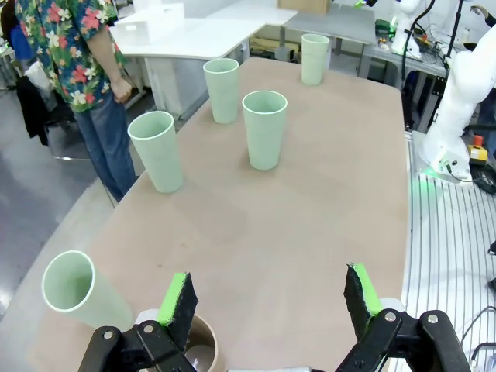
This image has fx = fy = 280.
[request] What's the distance from my viewpoint to the mint cup at (x=262, y=141)?
[A] 88.7 cm
[B] 56.0 cm
[reply] [B]
[request] the mint cup at (x=262, y=141) how wide
[A] 0.9 cm
[B] 7.5 cm
[C] 1.9 cm
[D] 3.7 cm
[reply] [B]
[request] What's the real length of the mint cup at (x=262, y=141), longest dimension?
[A] 17.4 cm
[B] 26.2 cm
[C] 59.7 cm
[D] 39.6 cm
[reply] [A]
